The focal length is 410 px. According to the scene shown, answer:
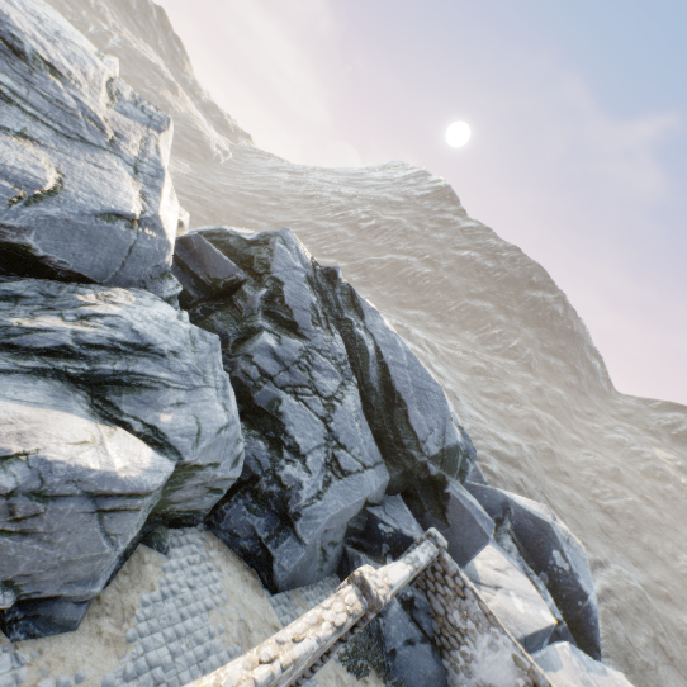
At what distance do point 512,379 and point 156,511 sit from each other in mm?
70836

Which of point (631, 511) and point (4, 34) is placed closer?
point (4, 34)

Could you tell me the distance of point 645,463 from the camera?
70348 millimetres

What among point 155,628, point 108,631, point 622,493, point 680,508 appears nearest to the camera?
point 108,631

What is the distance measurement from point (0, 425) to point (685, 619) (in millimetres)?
57118

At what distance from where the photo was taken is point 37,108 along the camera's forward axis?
31.6 feet

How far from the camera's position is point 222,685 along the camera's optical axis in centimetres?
440

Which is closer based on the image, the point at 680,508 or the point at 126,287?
the point at 126,287

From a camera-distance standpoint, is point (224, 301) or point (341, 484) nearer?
point (341, 484)

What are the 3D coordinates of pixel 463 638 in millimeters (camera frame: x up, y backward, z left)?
(-8407, -12400, -3386)

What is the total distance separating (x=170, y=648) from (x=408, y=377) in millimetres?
12099

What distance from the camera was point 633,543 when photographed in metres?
49.4

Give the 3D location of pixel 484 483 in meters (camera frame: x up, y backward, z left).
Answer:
(-7.76, -23.78, -7.84)

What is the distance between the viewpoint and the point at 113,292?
9.82 m

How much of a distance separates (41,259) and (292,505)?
333 inches

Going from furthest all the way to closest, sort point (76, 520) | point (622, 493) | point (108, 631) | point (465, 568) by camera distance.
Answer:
1. point (622, 493)
2. point (465, 568)
3. point (108, 631)
4. point (76, 520)

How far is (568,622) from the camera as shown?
19.0 meters

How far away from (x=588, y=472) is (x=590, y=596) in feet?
151

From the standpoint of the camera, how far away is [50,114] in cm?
988

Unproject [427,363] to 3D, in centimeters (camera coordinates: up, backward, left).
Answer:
(-231, -5229, -1050)

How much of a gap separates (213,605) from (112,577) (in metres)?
2.40

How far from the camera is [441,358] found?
6253cm

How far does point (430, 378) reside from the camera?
18342mm
